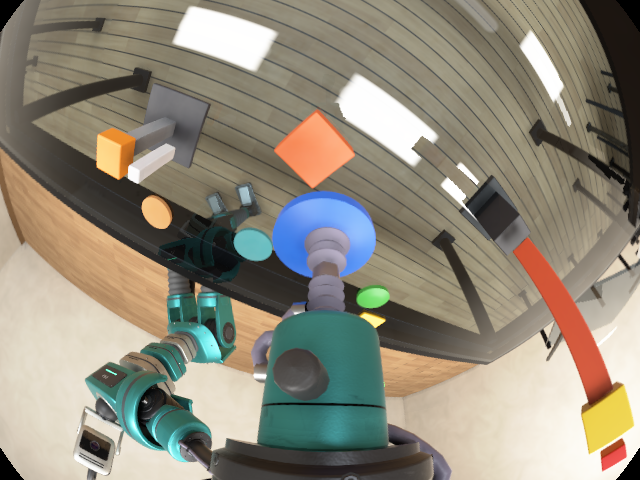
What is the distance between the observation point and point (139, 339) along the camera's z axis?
239.3 centimetres

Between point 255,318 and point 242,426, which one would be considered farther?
point 242,426

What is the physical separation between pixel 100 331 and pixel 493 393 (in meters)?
6.180

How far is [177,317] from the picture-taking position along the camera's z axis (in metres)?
0.782

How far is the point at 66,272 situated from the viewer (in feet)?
6.219

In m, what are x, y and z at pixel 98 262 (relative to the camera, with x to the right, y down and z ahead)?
(-2.372, 0.241, 1.639)

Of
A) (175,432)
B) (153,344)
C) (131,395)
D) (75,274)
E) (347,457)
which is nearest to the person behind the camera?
(347,457)

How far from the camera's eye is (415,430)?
3255 mm

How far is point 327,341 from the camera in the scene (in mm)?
61

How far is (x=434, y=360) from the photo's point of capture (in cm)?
261.6

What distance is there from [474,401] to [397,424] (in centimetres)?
169.9

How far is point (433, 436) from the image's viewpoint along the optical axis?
284.6cm

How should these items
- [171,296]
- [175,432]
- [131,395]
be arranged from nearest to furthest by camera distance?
[175,432] < [131,395] < [171,296]

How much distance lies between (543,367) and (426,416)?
2.454 meters

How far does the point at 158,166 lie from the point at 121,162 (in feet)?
0.123

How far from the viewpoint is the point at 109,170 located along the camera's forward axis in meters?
0.140

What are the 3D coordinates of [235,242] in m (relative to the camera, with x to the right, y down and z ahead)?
(-0.127, 0.004, 0.330)

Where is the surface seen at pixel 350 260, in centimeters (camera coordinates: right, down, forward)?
(1.8, 1.2, 13.2)

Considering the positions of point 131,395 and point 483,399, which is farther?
point 483,399

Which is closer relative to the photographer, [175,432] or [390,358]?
[175,432]

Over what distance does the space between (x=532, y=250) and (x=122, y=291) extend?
3.125 meters

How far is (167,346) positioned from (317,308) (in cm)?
70.2

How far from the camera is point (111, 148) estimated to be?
128 millimetres
